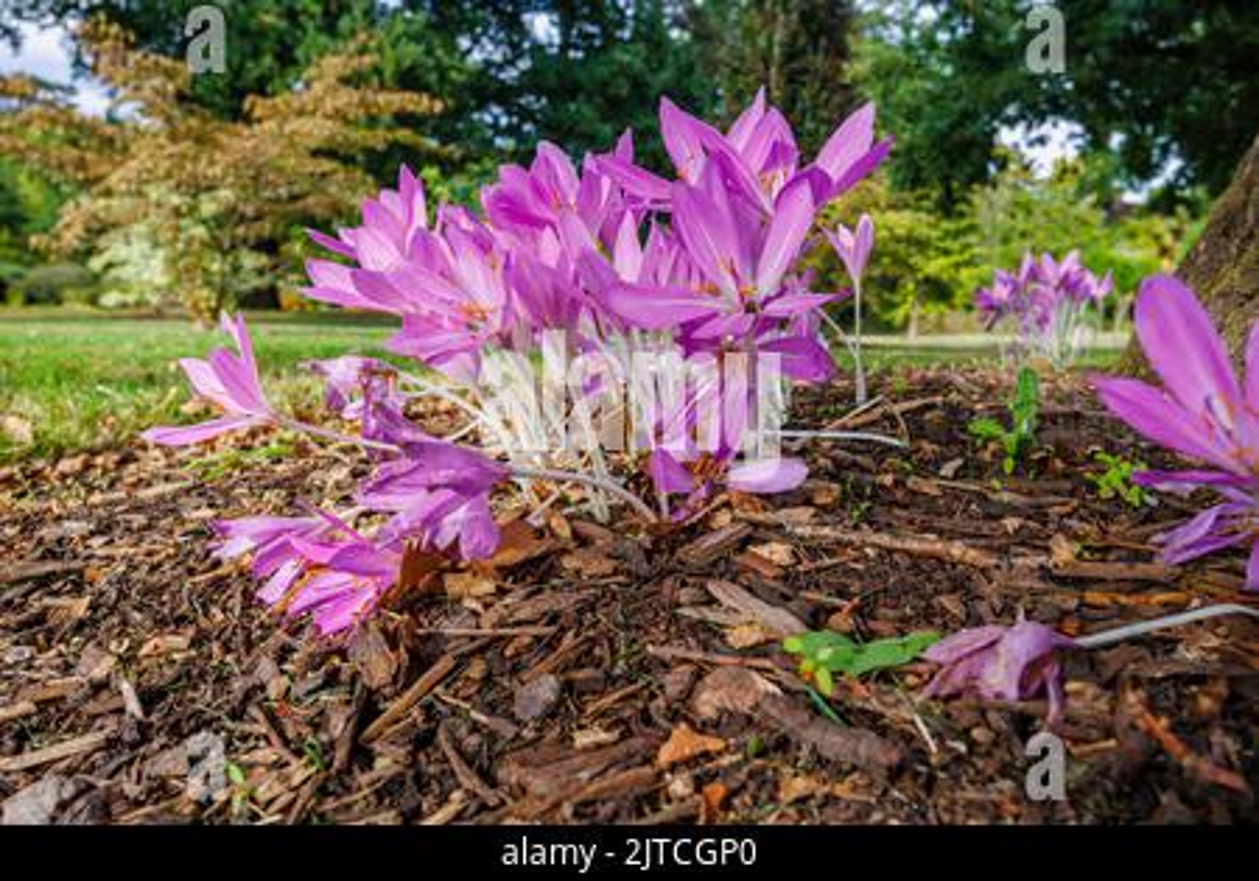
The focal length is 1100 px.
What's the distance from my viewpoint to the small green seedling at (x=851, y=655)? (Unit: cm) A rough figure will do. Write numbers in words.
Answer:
forty-two centimetres
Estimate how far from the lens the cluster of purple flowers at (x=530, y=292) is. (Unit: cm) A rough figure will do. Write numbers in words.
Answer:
forty-four centimetres
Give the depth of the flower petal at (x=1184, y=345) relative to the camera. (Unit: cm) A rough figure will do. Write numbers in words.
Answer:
thirty-five centimetres
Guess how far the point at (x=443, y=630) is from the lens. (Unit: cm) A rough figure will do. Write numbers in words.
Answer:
forty-eight centimetres
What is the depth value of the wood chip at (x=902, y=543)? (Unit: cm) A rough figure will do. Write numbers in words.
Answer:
fifty centimetres
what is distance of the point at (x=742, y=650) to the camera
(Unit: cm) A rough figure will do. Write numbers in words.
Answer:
forty-four centimetres
